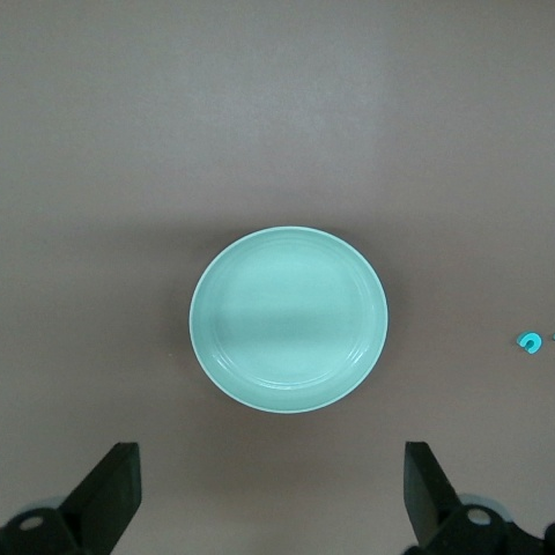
To be level with the green plate at column 288, row 317, the gripper must still advance 12.1 in.
